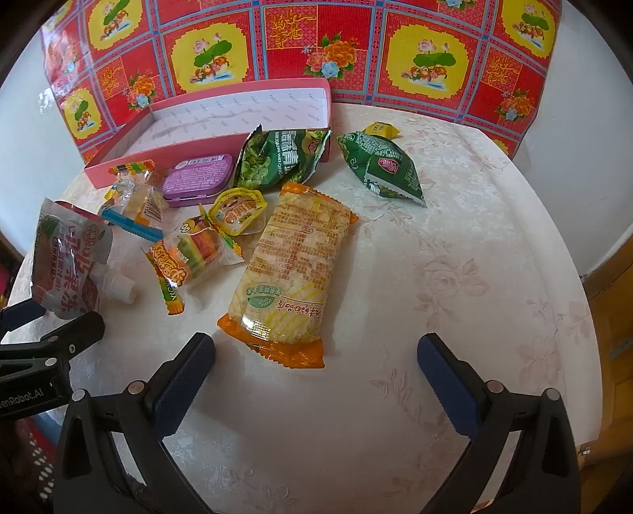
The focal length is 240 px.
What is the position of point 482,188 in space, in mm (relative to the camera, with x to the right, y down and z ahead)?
(150, -69, 175)

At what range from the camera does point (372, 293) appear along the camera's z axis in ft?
0.406

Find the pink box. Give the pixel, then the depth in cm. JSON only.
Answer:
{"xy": [237, 115], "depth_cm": 24.2}

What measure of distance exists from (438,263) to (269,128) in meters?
0.202

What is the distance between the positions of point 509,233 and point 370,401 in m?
0.164

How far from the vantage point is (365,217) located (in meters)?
0.153

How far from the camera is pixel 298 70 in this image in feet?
0.785

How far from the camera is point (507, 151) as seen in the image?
29.4 cm

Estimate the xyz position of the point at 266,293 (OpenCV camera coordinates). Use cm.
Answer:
(-2.1, 1.2, 10.0)

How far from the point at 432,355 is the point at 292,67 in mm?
337

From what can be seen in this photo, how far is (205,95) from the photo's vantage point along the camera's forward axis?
0.839 feet

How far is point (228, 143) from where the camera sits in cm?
16.6

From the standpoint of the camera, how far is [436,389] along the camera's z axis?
0.083 metres

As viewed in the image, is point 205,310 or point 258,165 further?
point 258,165

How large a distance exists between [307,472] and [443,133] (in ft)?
1.084

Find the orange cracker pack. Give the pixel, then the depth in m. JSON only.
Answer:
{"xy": [295, 273], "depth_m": 0.106}

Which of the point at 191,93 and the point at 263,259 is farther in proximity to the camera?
the point at 191,93

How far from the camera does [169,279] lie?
104 mm
